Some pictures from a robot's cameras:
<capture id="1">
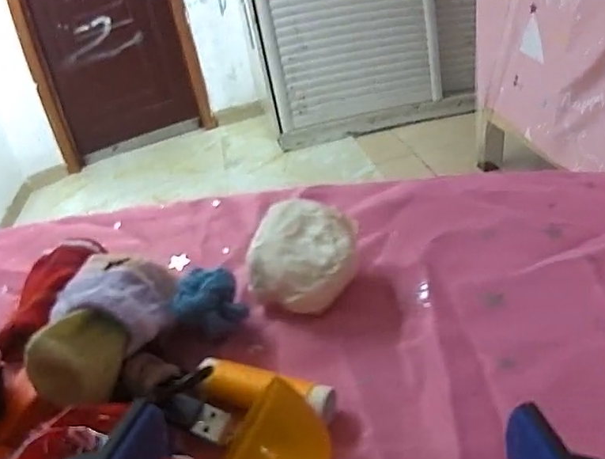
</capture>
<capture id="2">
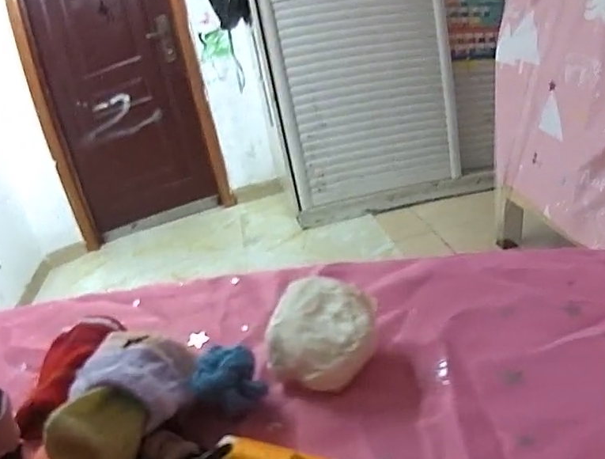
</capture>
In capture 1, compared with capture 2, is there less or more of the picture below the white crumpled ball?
more
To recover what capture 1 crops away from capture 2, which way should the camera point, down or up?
up
